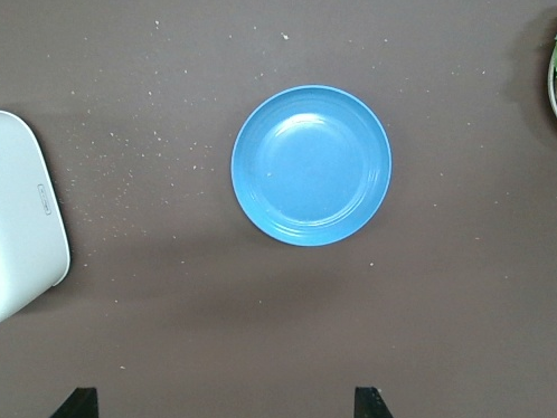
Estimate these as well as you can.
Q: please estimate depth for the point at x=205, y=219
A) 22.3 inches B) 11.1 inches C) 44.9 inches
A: A) 22.3 inches
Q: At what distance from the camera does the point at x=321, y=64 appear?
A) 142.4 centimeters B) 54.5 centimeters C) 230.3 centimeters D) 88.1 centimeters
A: B) 54.5 centimeters
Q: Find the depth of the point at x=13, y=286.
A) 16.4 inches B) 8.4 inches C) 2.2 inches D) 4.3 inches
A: A) 16.4 inches
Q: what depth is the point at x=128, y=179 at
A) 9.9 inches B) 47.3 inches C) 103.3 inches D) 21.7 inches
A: D) 21.7 inches
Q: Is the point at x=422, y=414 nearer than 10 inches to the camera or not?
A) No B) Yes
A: A) No
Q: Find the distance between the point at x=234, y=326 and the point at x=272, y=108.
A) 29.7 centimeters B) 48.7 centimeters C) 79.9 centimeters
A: A) 29.7 centimeters
